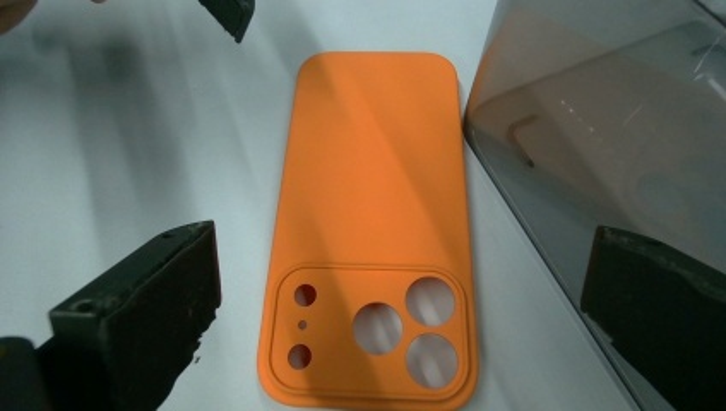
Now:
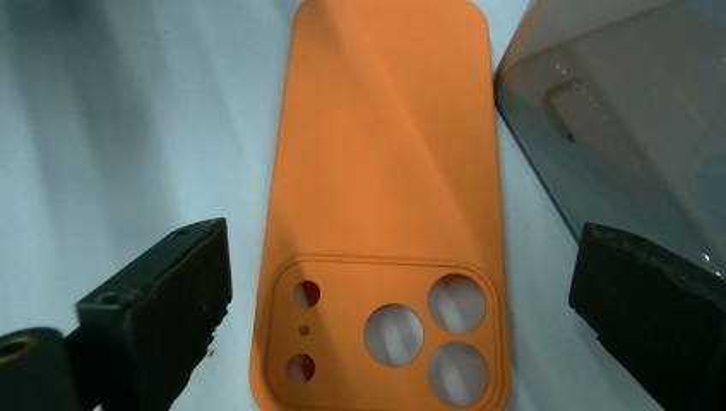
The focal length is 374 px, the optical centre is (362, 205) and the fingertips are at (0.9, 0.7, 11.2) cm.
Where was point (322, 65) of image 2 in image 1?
[320, 110]
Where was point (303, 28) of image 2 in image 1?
[305, 82]
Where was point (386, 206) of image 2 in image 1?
[371, 222]
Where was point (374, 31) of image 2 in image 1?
[361, 81]
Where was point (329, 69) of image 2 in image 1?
[325, 113]
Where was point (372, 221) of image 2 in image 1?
[360, 234]
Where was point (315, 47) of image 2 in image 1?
[314, 96]
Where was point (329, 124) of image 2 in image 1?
[325, 156]
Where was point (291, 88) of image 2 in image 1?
[295, 129]
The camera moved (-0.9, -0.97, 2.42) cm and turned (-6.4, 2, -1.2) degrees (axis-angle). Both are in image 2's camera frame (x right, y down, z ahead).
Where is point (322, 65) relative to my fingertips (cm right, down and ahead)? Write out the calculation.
Same point in image 1: (320, 110)
Lens distortion: small
Corrected for the turn = (320, 110) rotated by (6.4, -2, 1.2) degrees = (307, 62)
Parallax in x = 307 − 322 = -15 px
Pixels from centre = 307 − 362 = -55 px
Depth = (focal length × move right − pixels from centre × move ahead) / parallax = (374 × (-0.9) − (-55) × 2.42) / (-15) = (-336.6 − (-133.1)) / (-15) = -203.5 / (-15) = 13.6 cm
Right of the camera = (x − centre x) × depth / focal length = (322 − 362) × 13.6 / 374 = -1.5 cm
Down from the camera = (y − centre y) × depth / focal length = (65 − 205) × 13.6 / 374 = -5.1 cm
From the fingertips = (right, down, depth) − fingertips = (-1.5, -5.1, 13.6) − (0.9, 0.7, 11.2) = (-2.4, -5.8, 2.4) cm
Would the fingertips close on that exact spot? no
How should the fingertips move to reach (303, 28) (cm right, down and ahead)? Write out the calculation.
Same point in image 1: (305, 82)
Lens distortion: small, but the shift is too small to rely on once the turn is undone
Estimated depth ≈ 14.1 cm
Right of the camera = (x − centre x) × depth / focal length = (303 − 362) × 14.1 / 374 = -2.2 cm
Down from the camera = (y − centre y) × depth / focal length = (28 − 205) × 14.1 / 374 = -6.7 cm
From the fingertips = (right, down, depth) − fingertips = (-2.2, -6.7, 14.1) − (0.9, 0.7, 11.2) = (-3.1, -7.4, 2.9) cm
Would the fingertips close on that exact spot? no
